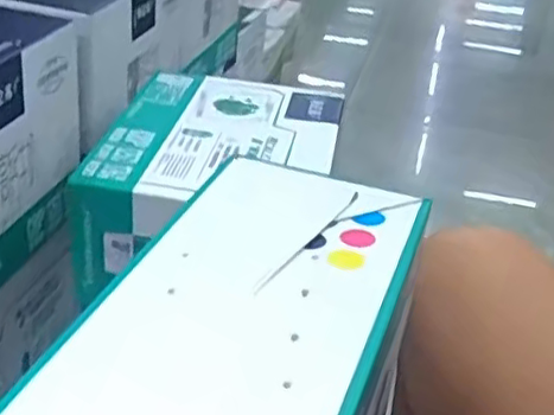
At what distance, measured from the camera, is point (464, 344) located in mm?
518

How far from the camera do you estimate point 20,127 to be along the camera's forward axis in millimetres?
662

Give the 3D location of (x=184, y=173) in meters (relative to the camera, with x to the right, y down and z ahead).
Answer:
(-0.079, -0.029, 0.639)

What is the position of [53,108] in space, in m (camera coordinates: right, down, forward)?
(-0.214, -0.095, 0.709)

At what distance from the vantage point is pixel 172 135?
69.5cm

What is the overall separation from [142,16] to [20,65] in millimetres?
262

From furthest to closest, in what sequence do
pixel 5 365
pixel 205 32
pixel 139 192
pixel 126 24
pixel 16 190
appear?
pixel 205 32, pixel 126 24, pixel 5 365, pixel 16 190, pixel 139 192

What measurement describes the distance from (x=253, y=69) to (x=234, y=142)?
0.92 metres

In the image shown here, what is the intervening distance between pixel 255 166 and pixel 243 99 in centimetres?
33.0

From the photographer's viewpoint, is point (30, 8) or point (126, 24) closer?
point (30, 8)

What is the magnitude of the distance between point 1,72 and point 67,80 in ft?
0.37

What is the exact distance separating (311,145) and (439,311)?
266mm

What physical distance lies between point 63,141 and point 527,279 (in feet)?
1.51

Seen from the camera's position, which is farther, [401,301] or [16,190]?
[16,190]

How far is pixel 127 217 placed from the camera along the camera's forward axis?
0.61m

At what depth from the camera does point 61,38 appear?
704mm

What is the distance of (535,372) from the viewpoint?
0.51 meters

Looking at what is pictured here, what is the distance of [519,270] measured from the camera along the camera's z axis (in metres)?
0.52

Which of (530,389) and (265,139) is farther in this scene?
(265,139)

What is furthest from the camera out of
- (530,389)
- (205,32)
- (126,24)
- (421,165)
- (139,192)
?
(421,165)

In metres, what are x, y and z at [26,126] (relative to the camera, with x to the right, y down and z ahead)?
(-0.228, -0.074, 0.672)

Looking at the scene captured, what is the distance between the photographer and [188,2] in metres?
1.07

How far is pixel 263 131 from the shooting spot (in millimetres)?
723
